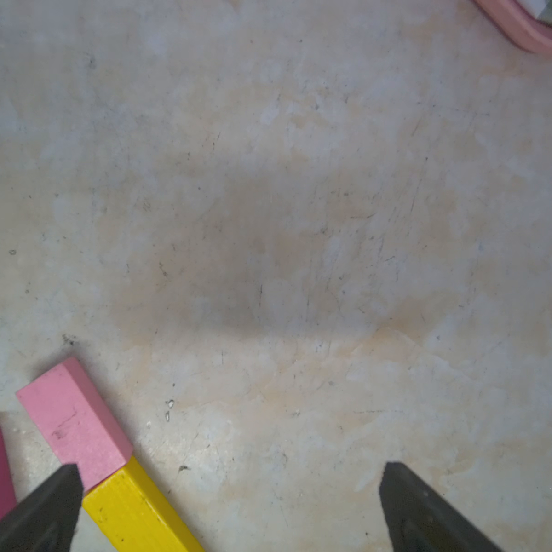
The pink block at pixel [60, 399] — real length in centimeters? 5.8 centimetres.
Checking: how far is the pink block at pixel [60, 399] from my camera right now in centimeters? 15.4 centimetres.
